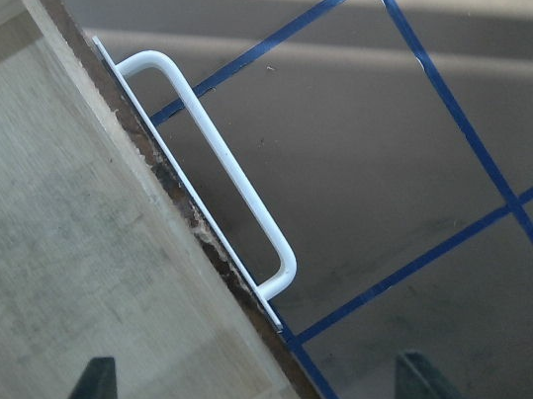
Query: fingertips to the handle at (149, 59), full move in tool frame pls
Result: left: 0.052 metres, up: 0.125 metres, forward: 0.115 metres
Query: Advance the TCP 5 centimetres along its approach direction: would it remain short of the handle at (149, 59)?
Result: yes
